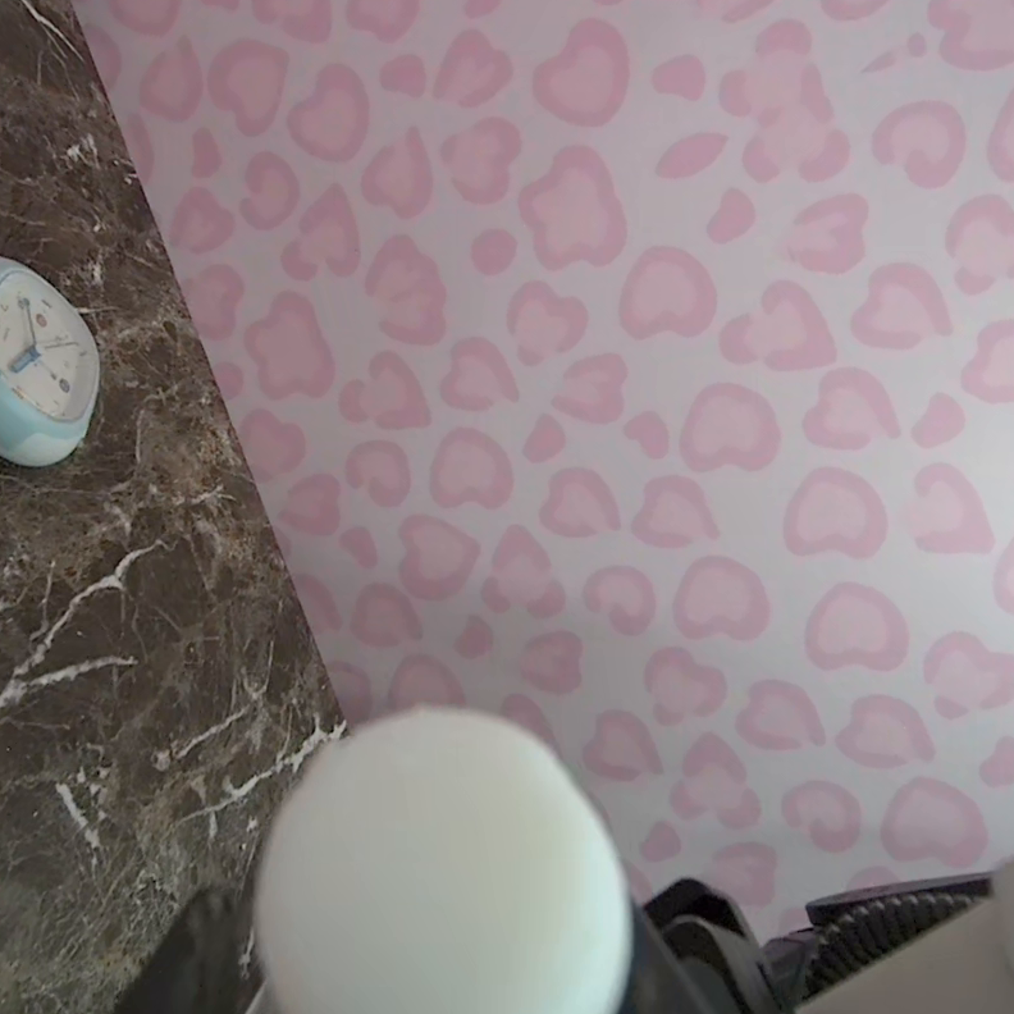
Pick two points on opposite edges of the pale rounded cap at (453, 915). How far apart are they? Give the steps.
Real span ≈ 3.1 cm
Opposite edges: (256, 902), (630, 928)
Span in the image = √((630 − 256)² + (928 − 902)²) = 375 px
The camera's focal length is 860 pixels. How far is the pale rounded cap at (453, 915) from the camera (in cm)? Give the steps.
Depth = focal length × real span ÷ span in the image = 860 × 3.1 ÷ 375 = 7.1 cm
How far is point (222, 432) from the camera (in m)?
0.69
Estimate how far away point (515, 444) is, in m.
0.71
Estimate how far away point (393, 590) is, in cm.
75.9
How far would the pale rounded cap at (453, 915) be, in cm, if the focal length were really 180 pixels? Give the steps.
Depth = focal length × real span ÷ span in the image = 180 × 3.1 ÷ 375 = 1.5 cm
